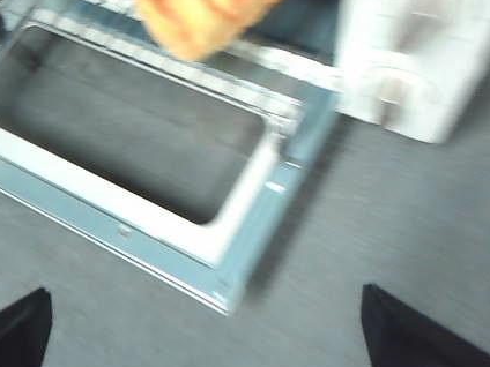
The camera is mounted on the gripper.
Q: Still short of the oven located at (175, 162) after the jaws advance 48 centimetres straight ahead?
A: No
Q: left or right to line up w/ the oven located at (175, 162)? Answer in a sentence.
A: Measured against the claw, the oven located at (175, 162) lies left.
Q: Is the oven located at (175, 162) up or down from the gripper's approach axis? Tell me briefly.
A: The gripper should go down.
